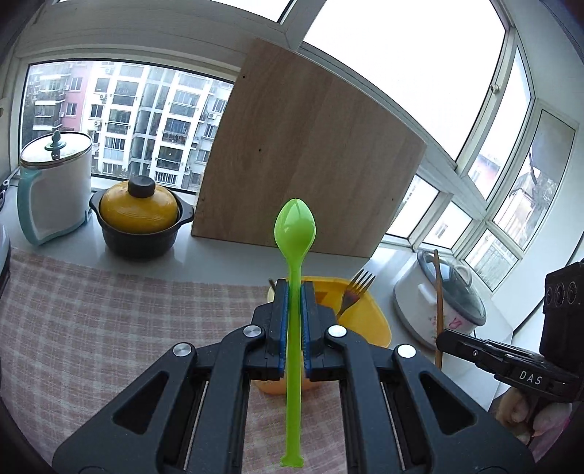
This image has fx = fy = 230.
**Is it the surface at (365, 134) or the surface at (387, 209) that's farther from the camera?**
surface at (387, 209)

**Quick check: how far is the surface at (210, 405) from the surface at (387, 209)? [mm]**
664

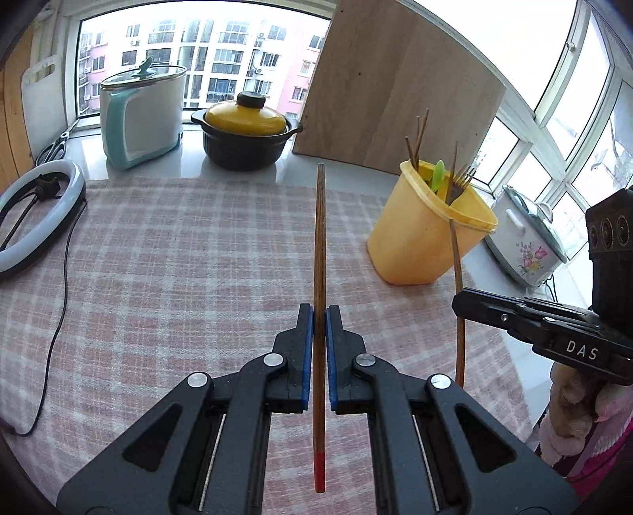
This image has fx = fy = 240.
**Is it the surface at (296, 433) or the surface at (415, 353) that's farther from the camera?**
surface at (415, 353)

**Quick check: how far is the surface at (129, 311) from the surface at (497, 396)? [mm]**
485

